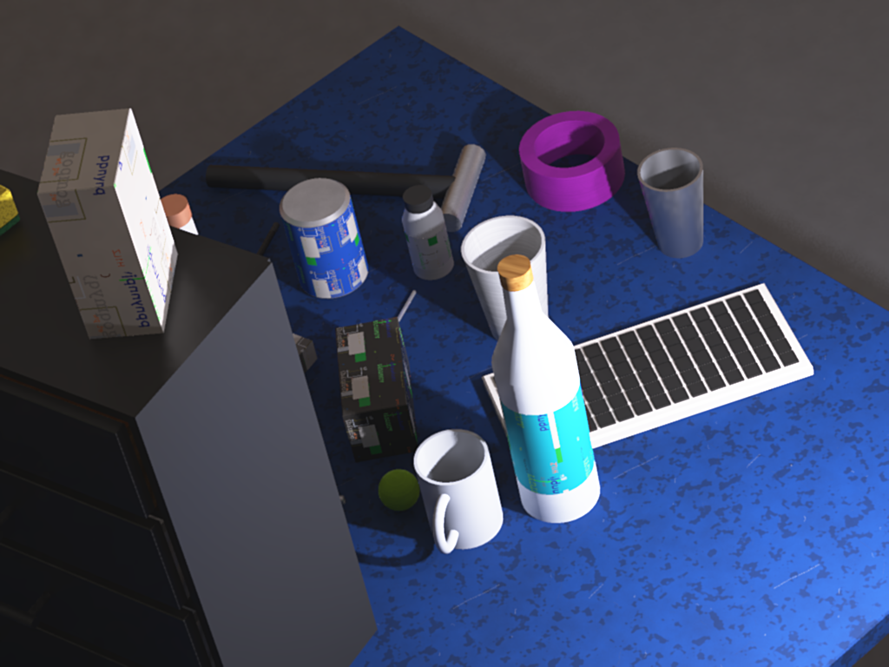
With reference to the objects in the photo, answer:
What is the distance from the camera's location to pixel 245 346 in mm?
2222

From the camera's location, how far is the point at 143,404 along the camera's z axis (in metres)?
2.129

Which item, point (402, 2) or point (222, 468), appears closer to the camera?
point (222, 468)

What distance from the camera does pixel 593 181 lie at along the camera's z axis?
9.470 ft

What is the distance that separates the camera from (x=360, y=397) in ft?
8.755

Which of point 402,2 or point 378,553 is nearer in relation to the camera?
point 378,553

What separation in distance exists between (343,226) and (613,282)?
0.929ft

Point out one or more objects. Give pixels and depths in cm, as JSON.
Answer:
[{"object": "box", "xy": [108, 223], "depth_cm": 210.1}]

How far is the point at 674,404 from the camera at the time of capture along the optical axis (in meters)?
2.668

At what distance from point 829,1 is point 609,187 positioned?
1499 millimetres

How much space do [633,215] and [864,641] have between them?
0.614 metres

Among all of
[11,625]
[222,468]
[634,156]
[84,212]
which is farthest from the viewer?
[634,156]

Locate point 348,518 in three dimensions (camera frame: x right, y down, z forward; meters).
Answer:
(-0.093, 0.178, 2.652)

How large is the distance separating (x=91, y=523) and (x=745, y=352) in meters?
0.744

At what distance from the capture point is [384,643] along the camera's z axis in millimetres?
2533

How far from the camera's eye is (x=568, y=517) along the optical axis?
259.8cm

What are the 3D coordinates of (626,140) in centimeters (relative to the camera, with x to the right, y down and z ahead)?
(27.4, -29.1, 414.1)

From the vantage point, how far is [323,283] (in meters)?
2.856
